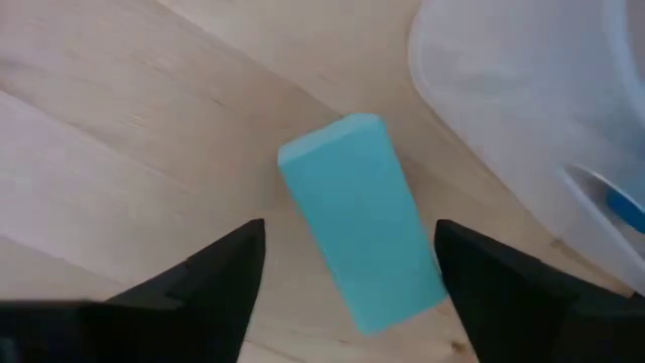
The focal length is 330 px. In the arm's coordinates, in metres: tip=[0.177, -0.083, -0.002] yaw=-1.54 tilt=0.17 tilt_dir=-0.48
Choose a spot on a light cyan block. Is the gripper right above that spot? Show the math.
Light cyan block: at (363, 217)
Spot straight below the gripper: (352, 233)
Gap right in the image ≈ 0.000 m
Gap up in the image ≈ 0.011 m
Image right, in the arm's axes = (cos(yaw), sin(yaw)) = (cos(-1.54), sin(-1.54)) = (0.031, -1.000)
Image up, in the arm's axes = (-sin(yaw), cos(yaw)) = (1.000, 0.031)
Move = gap right · image right + gap up · image up = 0.000 · (0.031, -1.000) + 0.011 · (1.000, 0.031) = (0.011, 0.000) m
Goal = tip + move = (0.177, -0.083) + (0.011, 0.000) = (0.188, -0.083) m
Length of the move = √(0.011² + 0.000²) = 0.011 m
Lined up (within 0.02 m)? 0.011 < 0.02, so yes
